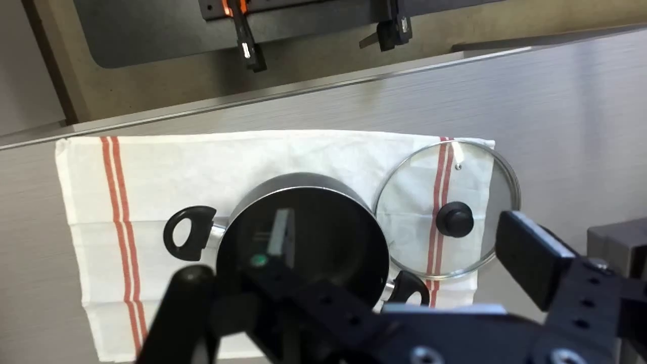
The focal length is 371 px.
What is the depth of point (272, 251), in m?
0.125
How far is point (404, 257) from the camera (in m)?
0.651
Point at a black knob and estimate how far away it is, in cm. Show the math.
Pixel: (457, 219)
Edge pixels: (435, 219), (473, 219)
Apparent size = 473 - 435 = 38 px
Real size: about 6.2 cm
Depth = focal length * real size / apparent size = 371 * 6.2 / 38 = 60.5 cm
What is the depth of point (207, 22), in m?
0.503
